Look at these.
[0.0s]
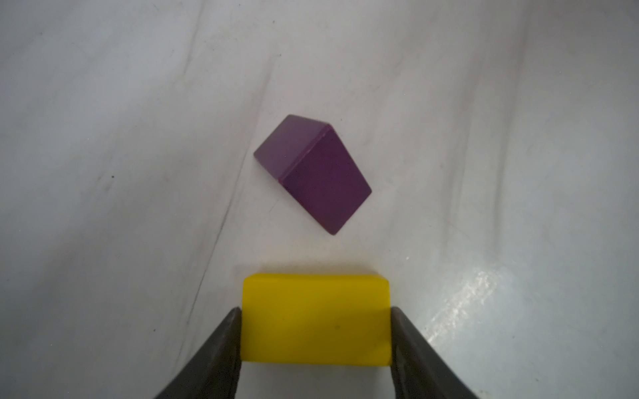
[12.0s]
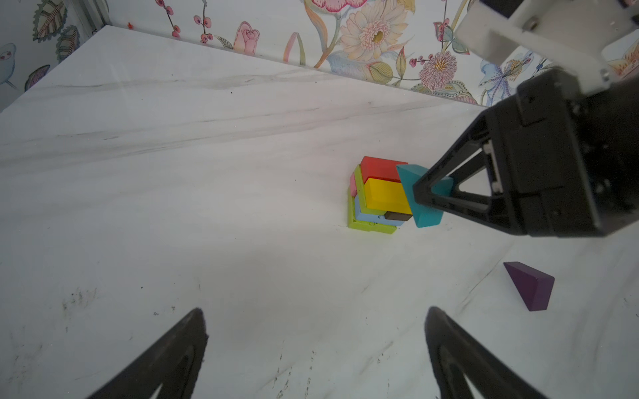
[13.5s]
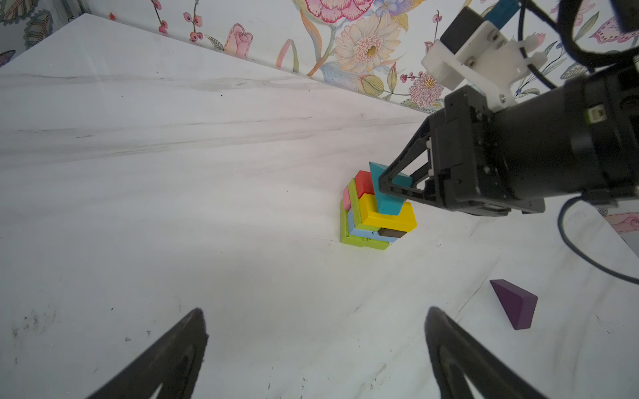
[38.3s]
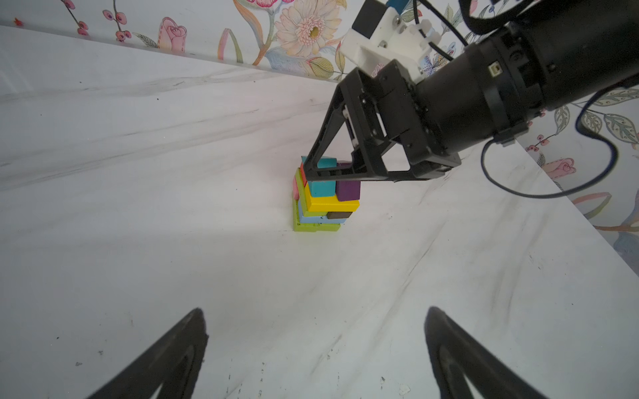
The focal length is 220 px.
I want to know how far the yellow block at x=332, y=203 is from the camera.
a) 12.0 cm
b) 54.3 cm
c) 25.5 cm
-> c) 25.5 cm
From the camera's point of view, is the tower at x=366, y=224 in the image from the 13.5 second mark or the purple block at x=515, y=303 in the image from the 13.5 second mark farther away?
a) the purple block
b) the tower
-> a) the purple block
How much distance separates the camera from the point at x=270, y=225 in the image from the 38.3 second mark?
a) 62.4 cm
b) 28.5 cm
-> b) 28.5 cm
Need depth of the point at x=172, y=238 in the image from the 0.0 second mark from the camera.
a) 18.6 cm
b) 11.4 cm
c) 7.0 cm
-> b) 11.4 cm
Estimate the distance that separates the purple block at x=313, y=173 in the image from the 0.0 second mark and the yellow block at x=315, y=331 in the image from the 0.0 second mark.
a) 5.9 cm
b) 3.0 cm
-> a) 5.9 cm
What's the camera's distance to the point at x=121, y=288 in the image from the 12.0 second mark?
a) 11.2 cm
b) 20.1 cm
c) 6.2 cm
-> b) 20.1 cm
